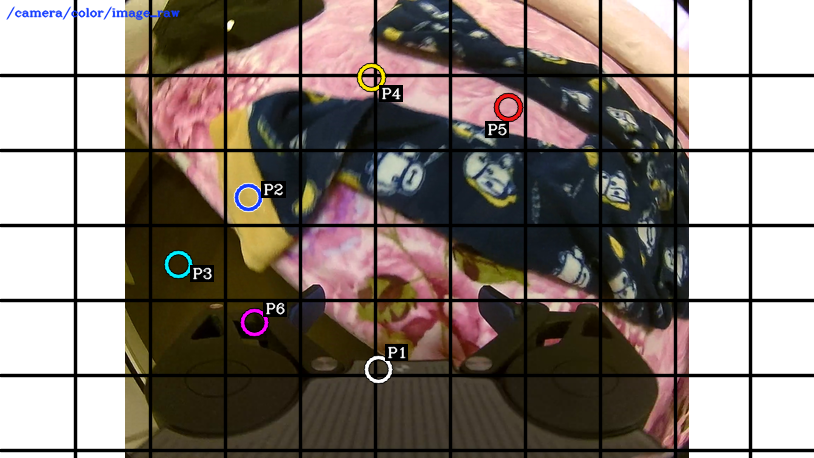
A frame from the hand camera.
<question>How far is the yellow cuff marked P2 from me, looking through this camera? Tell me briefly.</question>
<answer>It's 226 mm away.</answer>
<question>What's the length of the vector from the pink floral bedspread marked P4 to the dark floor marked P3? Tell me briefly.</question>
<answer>Estimated: 1009 mm.</answer>
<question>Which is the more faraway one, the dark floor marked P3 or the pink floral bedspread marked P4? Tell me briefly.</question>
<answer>Looks like the dark floor.</answer>
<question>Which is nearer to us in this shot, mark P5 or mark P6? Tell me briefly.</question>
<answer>Mark P6 is closer to the camera.</answer>
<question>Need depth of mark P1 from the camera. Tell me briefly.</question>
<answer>About 62 mm.</answer>
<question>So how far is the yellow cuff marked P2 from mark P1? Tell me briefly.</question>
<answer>Just about 230 mm.</answer>
